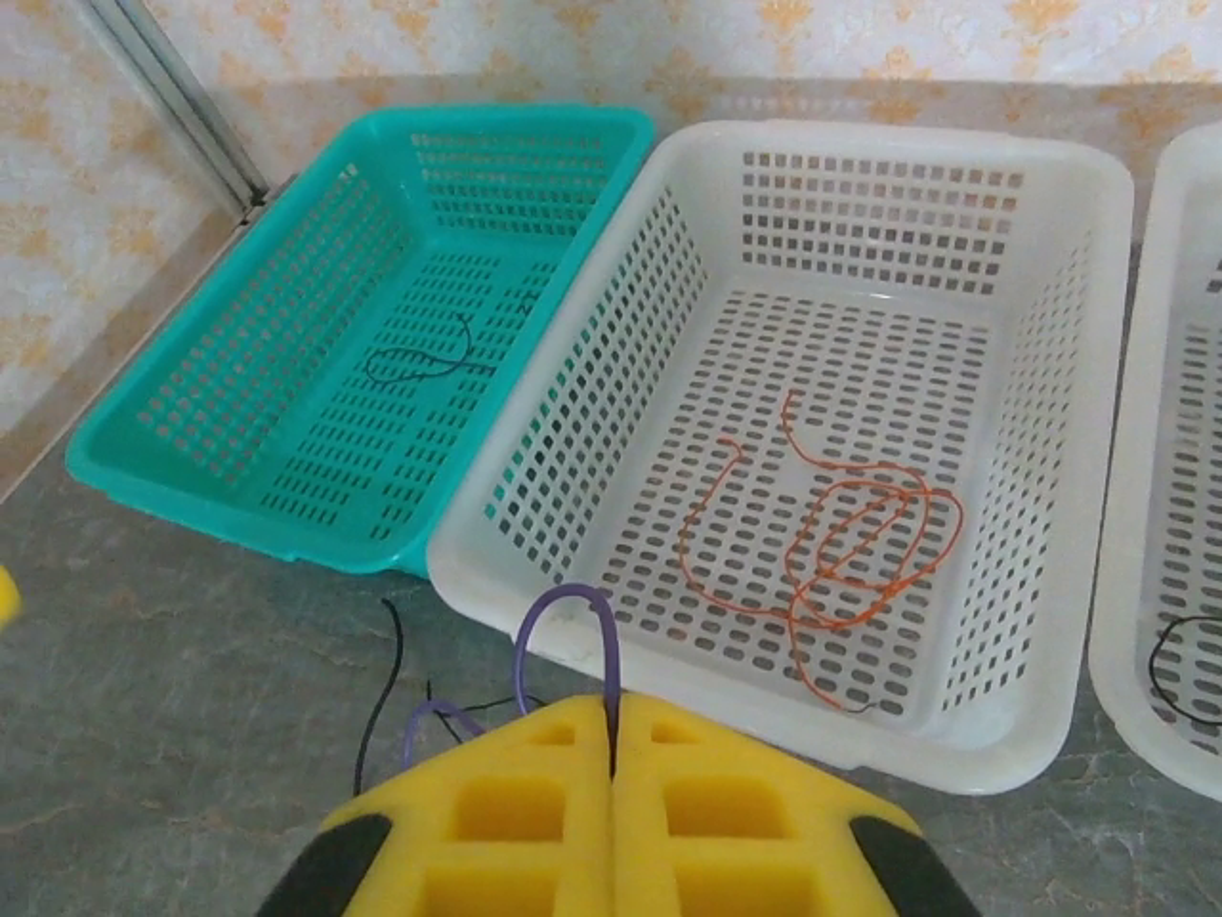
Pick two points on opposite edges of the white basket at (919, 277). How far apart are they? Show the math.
True span ≈ 26.2 cm
Edges: (515, 388), (1102, 482)
Span in pixels = sqrt((1102 - 515)^2 + (482 - 388)^2) = 594 px
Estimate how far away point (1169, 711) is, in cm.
32.9
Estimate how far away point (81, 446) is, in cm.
43.0
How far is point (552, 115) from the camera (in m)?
0.509
